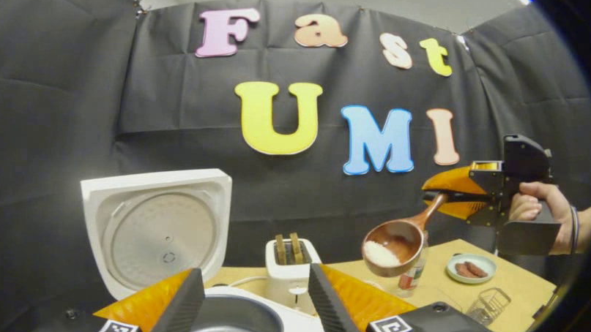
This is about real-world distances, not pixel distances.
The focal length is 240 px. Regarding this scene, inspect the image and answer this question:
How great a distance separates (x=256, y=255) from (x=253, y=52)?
981 millimetres

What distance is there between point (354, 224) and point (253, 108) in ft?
2.253

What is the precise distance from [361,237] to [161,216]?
0.870m

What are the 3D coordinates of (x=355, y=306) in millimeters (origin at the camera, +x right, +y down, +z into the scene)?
(33, 75, 91)

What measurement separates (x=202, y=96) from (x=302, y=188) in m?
0.584

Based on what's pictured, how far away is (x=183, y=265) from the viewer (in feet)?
1.142

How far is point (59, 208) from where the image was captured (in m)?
0.432

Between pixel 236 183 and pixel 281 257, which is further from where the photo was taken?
pixel 236 183

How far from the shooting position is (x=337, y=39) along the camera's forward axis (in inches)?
37.42

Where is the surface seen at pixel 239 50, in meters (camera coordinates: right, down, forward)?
(-0.219, -0.577, 0.887)

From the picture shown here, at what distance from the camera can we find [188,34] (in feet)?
2.746

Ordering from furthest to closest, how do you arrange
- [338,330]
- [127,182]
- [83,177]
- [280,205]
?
[280,205]
[83,177]
[127,182]
[338,330]

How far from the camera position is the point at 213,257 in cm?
41.1

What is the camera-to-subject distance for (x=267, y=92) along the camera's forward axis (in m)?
0.896

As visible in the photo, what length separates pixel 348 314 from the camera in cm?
8.5

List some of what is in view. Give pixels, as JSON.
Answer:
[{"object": "wooden spoon", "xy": [393, 243]}]

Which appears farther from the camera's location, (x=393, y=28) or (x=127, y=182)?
(x=393, y=28)

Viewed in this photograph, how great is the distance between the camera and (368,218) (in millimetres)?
963
